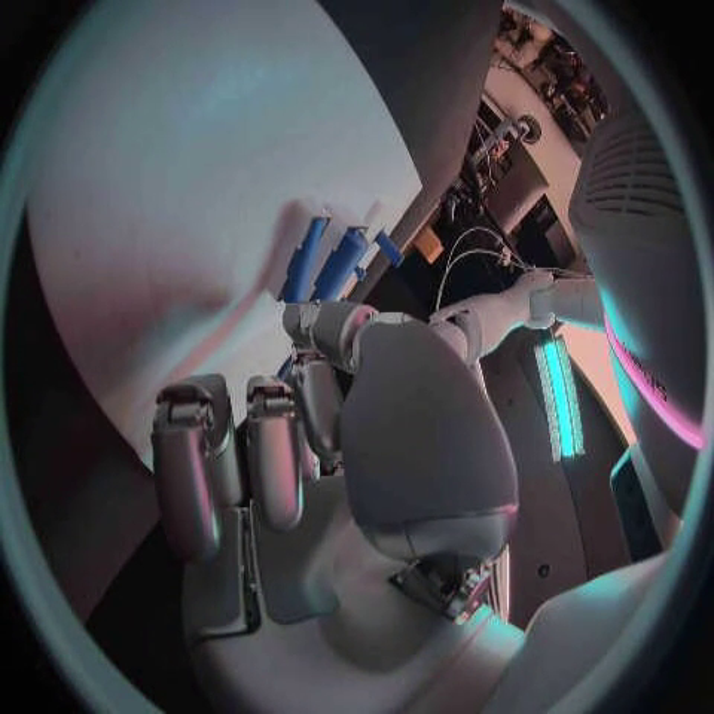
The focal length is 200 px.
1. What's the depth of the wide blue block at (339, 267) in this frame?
It's roughly 13.8 centimeters from the lens.
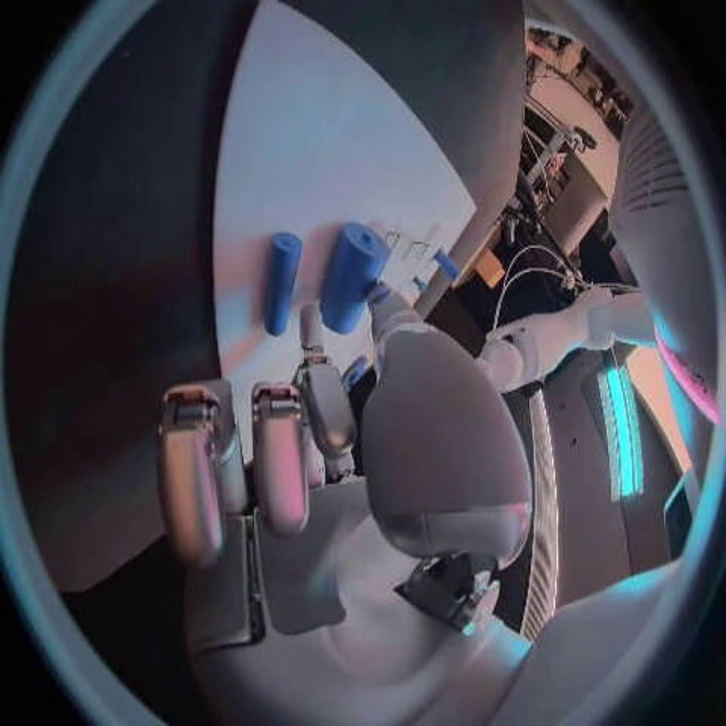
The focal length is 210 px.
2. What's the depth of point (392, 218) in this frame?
It's roughly 14.5 centimeters from the lens.
